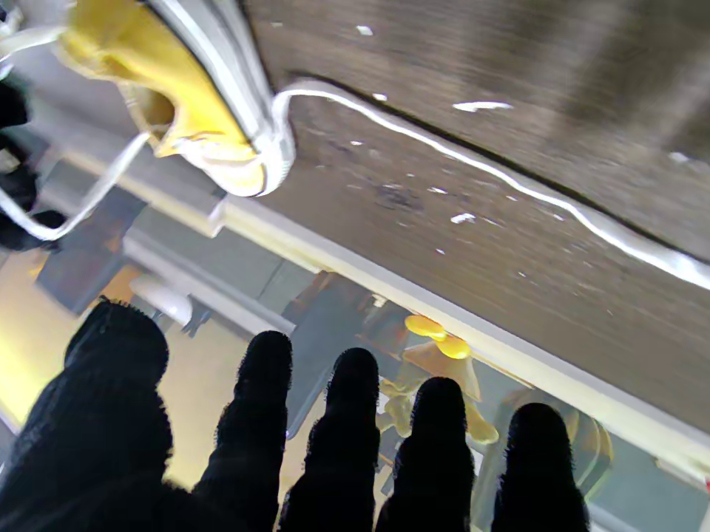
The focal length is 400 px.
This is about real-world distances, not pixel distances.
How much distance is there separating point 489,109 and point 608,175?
58mm

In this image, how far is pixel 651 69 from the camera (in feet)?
0.426

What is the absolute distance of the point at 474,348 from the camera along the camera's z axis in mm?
534

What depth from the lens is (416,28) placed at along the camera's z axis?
0.162 metres

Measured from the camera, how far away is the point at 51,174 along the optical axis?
0.812m

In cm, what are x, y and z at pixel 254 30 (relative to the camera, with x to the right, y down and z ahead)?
(-5.4, -12.6, 21.9)

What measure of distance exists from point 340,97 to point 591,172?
0.426ft

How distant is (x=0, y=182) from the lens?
21.9cm

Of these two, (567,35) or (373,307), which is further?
(373,307)

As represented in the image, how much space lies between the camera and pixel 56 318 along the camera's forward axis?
687 mm

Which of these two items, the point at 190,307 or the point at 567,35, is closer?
the point at 567,35

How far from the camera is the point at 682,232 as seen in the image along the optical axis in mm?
192

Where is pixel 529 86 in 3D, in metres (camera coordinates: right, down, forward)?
(0.066, -0.068, 0.161)

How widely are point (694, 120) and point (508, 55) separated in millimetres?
62

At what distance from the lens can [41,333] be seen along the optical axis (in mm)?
684

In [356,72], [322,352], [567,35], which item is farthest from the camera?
[322,352]

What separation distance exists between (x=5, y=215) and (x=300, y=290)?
40.3 centimetres

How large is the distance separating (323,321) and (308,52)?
0.416 meters

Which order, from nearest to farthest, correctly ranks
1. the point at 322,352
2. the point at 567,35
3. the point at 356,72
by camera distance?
the point at 567,35, the point at 356,72, the point at 322,352

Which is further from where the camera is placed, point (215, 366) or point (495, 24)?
point (215, 366)

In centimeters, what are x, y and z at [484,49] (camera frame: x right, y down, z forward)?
(4.7, -7.9, 15.5)

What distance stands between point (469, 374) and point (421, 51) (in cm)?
44.0

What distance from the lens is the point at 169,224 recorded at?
693 millimetres
